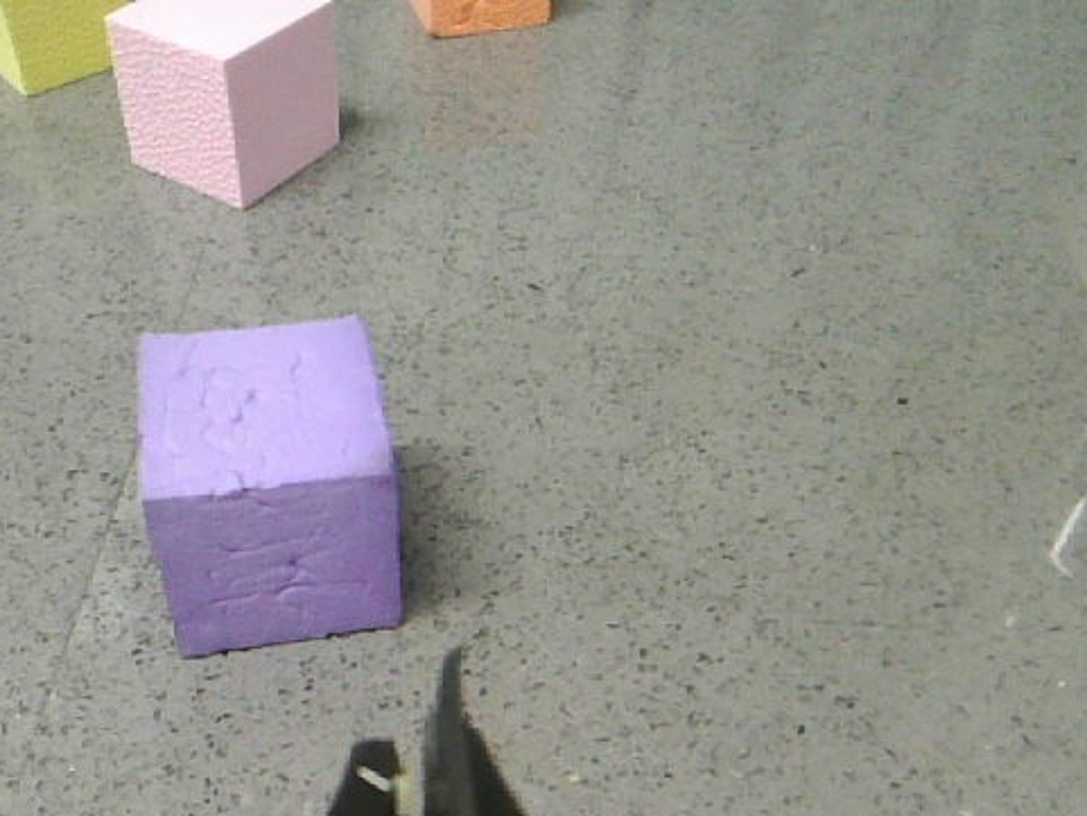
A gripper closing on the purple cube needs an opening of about 2.2 in.
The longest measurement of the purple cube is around 3.2 in.
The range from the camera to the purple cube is 10.0 in.
